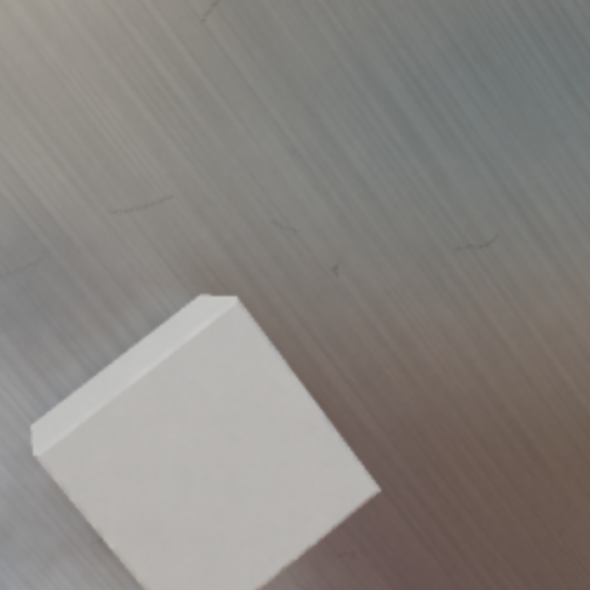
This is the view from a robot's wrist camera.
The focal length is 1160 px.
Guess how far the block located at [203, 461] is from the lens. Around 20.3 centimetres.
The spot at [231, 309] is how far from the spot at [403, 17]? Around 8.9 centimetres.
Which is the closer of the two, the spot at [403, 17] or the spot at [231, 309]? The spot at [231, 309].
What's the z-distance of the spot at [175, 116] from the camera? Around 24.6 centimetres.
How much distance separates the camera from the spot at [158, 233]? Around 24.6 centimetres.
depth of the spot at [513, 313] Around 26.4 centimetres.
